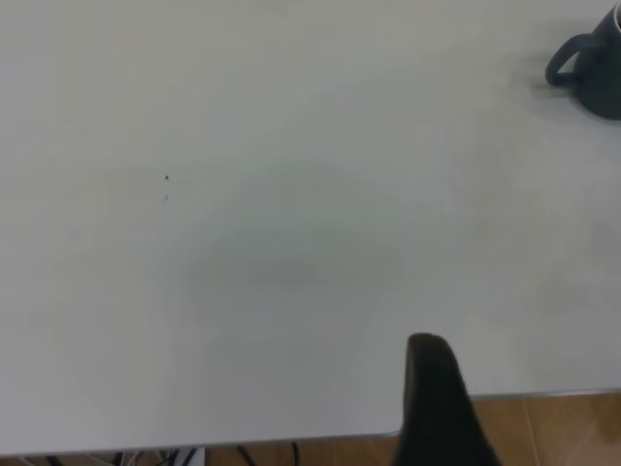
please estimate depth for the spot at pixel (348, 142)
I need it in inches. 22 in
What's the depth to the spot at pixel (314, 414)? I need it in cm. 45 cm
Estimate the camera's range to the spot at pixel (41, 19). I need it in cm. 63 cm
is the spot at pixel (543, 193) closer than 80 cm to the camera yes
